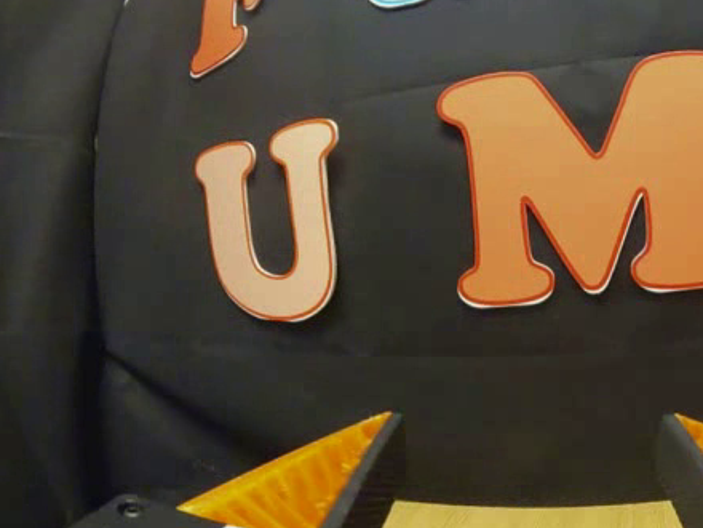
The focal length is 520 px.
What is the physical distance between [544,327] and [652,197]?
23.7 centimetres

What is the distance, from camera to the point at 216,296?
0.888 m

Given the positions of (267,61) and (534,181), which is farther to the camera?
(267,61)

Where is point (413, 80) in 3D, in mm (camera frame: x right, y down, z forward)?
(74, -284, 661)

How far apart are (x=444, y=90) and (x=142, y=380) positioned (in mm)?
878

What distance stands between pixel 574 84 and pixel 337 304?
48.2 cm

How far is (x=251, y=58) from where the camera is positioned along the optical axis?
824 mm

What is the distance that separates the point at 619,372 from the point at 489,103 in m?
0.439

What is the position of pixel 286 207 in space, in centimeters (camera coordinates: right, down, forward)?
(-10.3, -9.5, 78.9)

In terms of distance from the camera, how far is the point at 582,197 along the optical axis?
57.0 cm

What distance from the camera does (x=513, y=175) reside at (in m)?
0.605

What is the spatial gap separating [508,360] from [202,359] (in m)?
0.565

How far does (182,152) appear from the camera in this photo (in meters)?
0.910

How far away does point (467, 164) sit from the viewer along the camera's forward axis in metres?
0.641

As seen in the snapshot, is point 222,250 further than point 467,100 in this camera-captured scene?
Yes

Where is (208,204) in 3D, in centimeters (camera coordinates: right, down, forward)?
(-25.5, -10.7, 86.9)

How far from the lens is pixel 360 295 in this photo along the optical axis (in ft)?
2.427

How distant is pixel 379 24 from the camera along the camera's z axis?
0.683m

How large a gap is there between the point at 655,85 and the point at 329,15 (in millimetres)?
516

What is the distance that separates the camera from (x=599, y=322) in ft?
1.947
